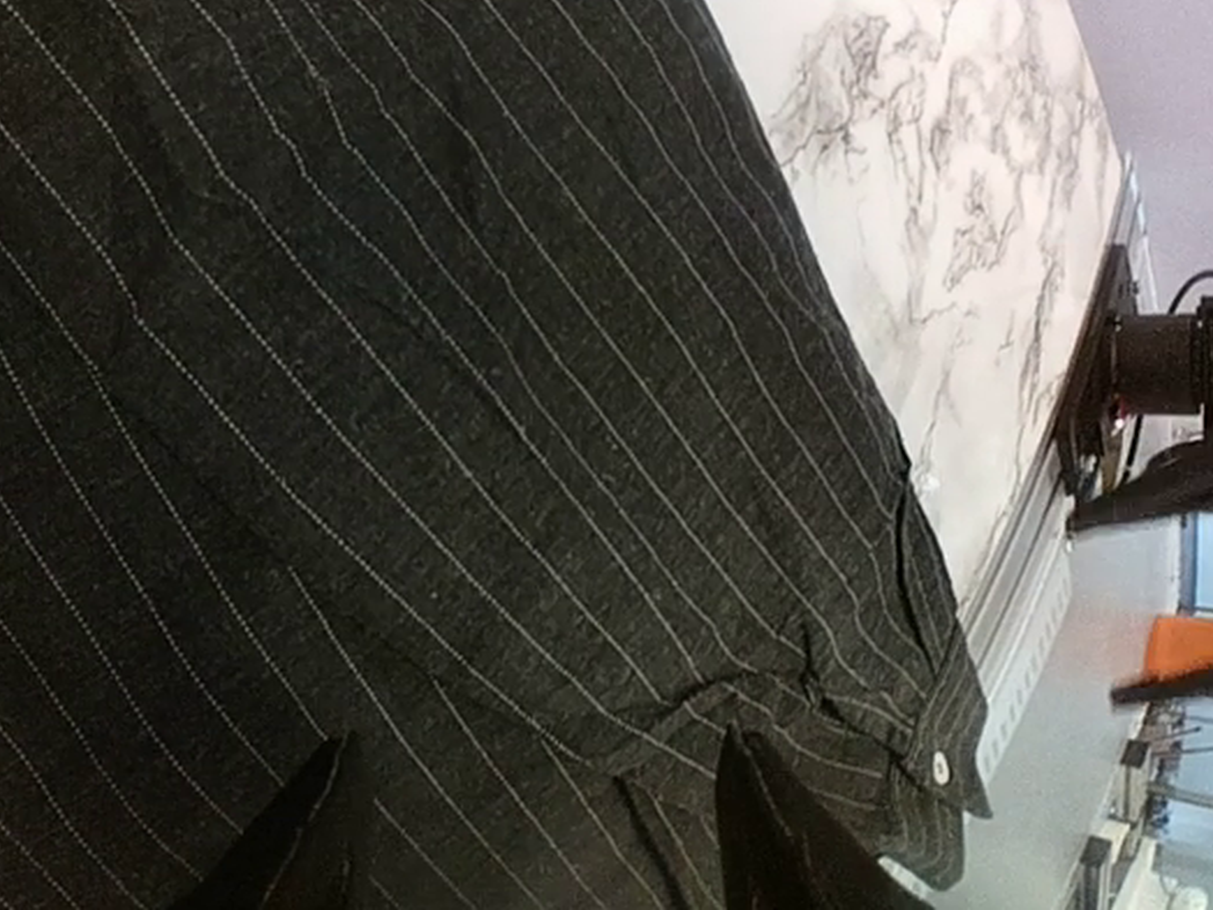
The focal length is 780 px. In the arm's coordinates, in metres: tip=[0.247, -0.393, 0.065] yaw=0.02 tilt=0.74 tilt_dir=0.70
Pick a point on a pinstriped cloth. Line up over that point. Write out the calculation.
Pinstriped cloth: pixel (315, 341)
Spot straight below the gripper: (388, 667)
Gap right in the picture ≈ -0.012 m
Gap up in the picture ≈ 0.059 m
Picture right, in the arm's axes = (cos(yaw), sin(yaw)) = (cos(0.02), sin(0.02)) = (1.000, 0.020)
Picture up, in the arm's axes = (-sin(yaw), cos(yaw)) = (-0.020, 1.000)
Move = gap right × picture right + gap up × picture up = -0.012 × (1.000, 0.020) + 0.059 × (-0.020, 1.000) = (-0.013, 0.059) m
New position = tip + move = (0.247, -0.393) + (-0.013, 0.059) = (0.234, -0.334) m
Distance to move = √((-0.013)² + 0.059²) = 0.060 m
Lined up before moving (within 0.02 m)? 0.060 ≥ 0.02, so no
